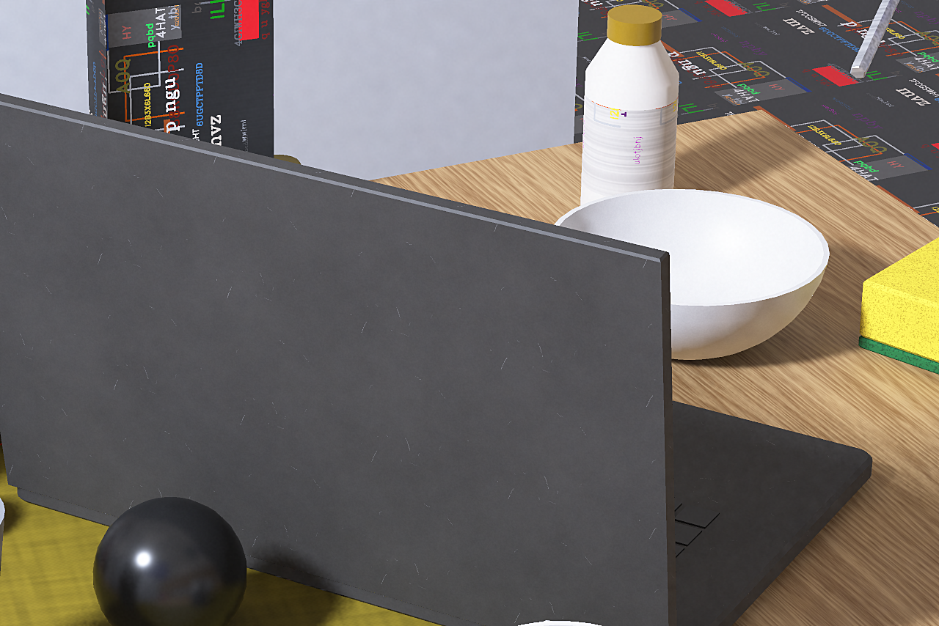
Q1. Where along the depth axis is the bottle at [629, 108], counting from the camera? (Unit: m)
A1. 1.89

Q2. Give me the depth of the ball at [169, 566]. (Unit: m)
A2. 1.45

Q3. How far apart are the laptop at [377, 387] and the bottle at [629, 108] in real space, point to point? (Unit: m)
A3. 0.47

